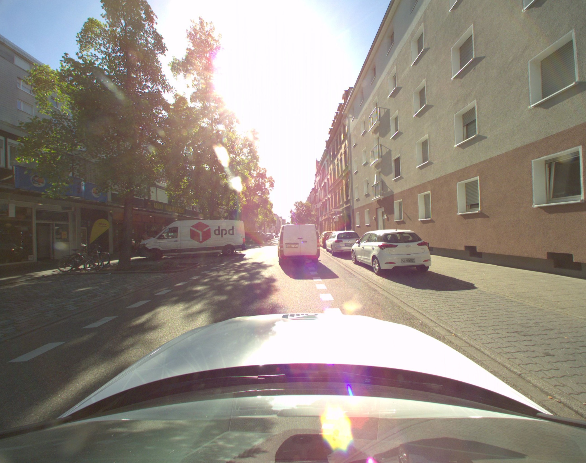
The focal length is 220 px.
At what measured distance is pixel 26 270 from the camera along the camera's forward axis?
403 inches

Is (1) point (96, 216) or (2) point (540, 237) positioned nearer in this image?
(2) point (540, 237)

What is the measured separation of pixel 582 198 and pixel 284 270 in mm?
8351

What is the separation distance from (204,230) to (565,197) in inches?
642

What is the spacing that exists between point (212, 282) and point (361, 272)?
5.14 m

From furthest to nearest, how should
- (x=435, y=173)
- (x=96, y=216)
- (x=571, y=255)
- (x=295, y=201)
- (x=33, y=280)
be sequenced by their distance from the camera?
(x=295, y=201), (x=96, y=216), (x=435, y=173), (x=33, y=280), (x=571, y=255)

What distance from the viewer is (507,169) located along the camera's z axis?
23.1 feet

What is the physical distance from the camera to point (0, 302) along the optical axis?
5419 mm

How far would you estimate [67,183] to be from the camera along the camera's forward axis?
30.7 ft

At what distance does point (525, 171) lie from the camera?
651cm

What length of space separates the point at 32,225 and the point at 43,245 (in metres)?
1.92

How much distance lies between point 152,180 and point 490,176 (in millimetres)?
14242

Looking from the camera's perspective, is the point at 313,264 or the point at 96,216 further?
the point at 96,216

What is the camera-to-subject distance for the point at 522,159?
6589 mm

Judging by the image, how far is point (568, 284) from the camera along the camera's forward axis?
499cm

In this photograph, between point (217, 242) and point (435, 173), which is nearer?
point (435, 173)

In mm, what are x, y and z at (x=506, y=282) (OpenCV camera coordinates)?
(5204, 1289, 5462)

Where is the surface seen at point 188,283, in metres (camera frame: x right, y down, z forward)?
(-3.51, 1.69, 7.08)

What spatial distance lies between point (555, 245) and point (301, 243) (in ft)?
25.2

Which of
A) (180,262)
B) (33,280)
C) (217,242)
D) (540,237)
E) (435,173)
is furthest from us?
(217,242)

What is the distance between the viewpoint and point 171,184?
1751 centimetres

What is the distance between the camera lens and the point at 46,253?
13971 mm

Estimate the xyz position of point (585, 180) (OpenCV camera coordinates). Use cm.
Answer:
(684, -115, 520)
